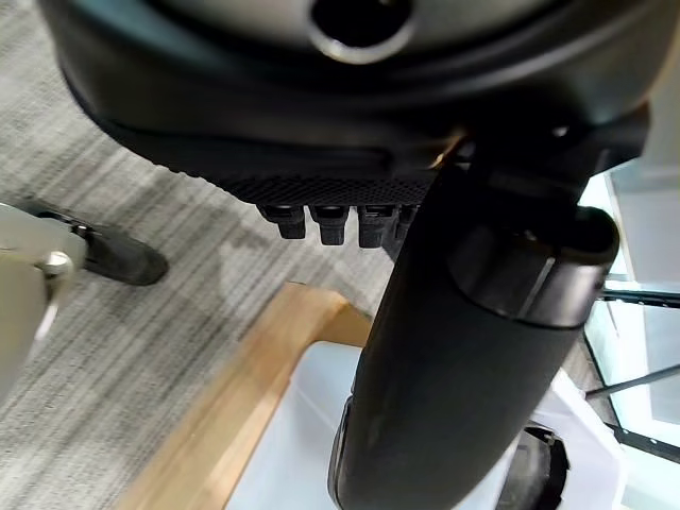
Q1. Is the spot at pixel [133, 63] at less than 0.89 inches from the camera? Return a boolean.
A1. false

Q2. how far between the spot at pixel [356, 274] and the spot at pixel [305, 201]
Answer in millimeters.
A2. 587 millimeters

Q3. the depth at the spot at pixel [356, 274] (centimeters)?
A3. 68.7 centimeters

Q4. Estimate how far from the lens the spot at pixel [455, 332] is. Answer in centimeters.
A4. 7.2 centimeters

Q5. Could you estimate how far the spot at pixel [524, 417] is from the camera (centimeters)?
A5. 8.2 centimeters

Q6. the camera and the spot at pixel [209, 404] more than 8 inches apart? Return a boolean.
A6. true

